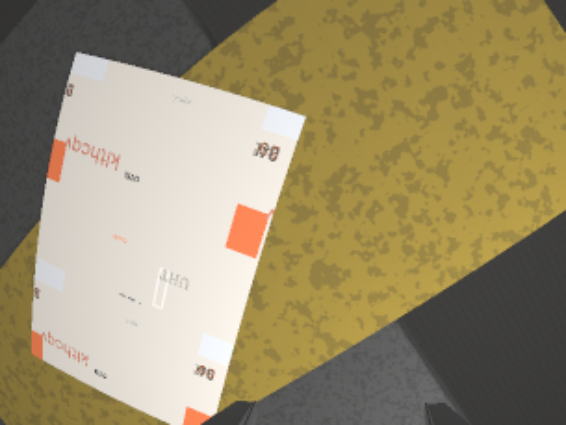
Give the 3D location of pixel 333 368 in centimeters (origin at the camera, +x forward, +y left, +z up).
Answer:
(34.8, -3.8, -12.4)

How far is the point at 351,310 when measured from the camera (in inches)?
13.19

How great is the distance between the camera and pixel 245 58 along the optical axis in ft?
1.06

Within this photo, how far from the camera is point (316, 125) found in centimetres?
32.0

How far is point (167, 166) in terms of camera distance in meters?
0.35

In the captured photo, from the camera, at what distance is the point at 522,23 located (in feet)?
0.91

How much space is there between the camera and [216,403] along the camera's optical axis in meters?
0.38

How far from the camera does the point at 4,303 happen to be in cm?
41.4

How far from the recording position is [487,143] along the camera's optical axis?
0.29m

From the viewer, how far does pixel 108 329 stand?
38.6cm

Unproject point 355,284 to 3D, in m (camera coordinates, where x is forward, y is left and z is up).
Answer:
(0.331, -0.053, -0.053)

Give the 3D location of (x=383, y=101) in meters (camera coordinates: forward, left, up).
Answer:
(0.307, -0.068, 0.079)
